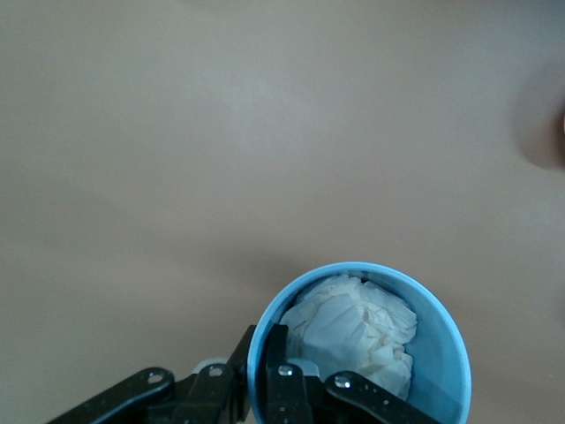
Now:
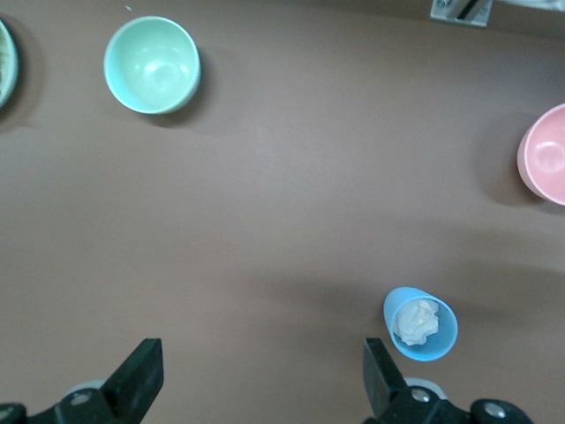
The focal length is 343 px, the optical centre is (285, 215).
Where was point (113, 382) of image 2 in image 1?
on the gripper
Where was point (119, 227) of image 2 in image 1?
[64, 120]
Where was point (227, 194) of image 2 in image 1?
[217, 100]
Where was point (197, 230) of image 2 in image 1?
[171, 141]
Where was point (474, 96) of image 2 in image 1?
[534, 31]
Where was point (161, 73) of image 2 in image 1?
out of view
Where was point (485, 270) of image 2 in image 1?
[502, 237]
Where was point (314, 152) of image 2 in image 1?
[336, 64]
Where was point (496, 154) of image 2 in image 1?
[542, 105]
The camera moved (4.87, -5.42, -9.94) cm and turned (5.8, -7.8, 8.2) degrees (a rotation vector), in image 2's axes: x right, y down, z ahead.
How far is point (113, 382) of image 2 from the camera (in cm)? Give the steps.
Same point in image 1: it moves with the camera, so can't triangulate
Depth ~ 11.6 cm
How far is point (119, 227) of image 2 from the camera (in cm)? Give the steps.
Same point in image 1: (64, 120)
Lens distortion: small
Corrected for the turn = (64, 120) rotated by (-5.8, 7.8, -8.2) degrees = (120, 188)
Parallax in y = 188 - 227 = -39 px
Pixels from centre = 188 - 215 = -27 px
Depth = (focal length * move down - pixels from centre * move ahead) / parallax = (343 * (-5.42) - (-27) * (-9.94)) / (-39) = (-1859.06 - 268.38) / (-39) = -2127.44 / (-39) = 54.5 cm
